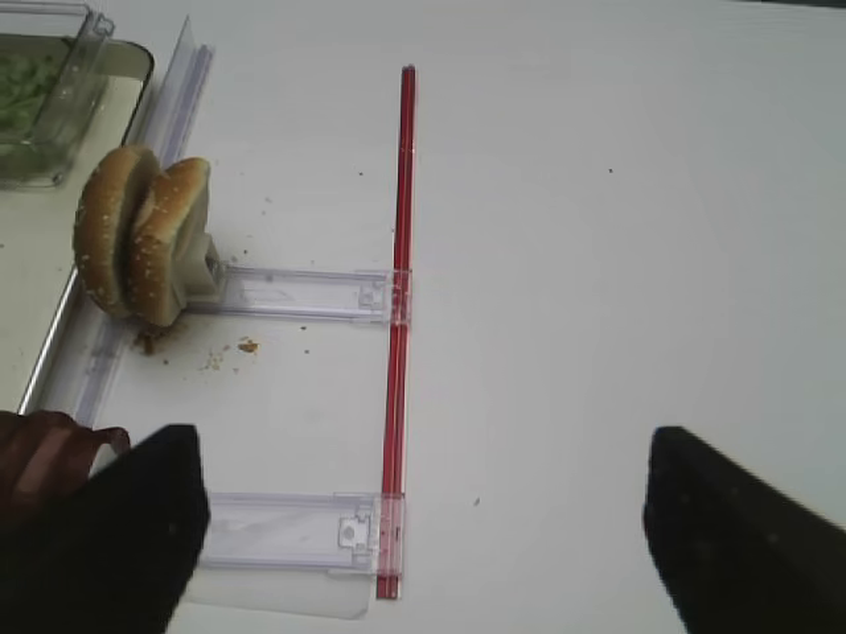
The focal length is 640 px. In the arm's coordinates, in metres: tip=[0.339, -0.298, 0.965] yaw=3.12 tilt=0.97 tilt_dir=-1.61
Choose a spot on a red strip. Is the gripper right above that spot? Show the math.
Red strip: at (394, 416)
Spot straight below the gripper: (408, 633)
Error right in the image ≈ -0.010 m
Error up in the image ≈ 0.106 m
Image right, in the arm's axes = (cos(yaw), sin(yaw)) = (cos(3.12), sin(3.12)) = (-1.000, 0.022)
Image up, in the arm's axes = (-sin(yaw), cos(yaw)) = (-0.022, -1.000)
Move = error right · image right + error up · image up = -0.010 · (-1.000, 0.022) + 0.106 · (-0.022, -1.000) = (0.008, -0.106) m
Target = tip + move = (0.339, -0.298) + (0.008, -0.106) = (0.347, -0.404) m
Length of the move = √(0.008² + (-0.106)²) = 0.106 m
Lined up (within 0.02 m)? 0.106 ≥ 0.02, so no
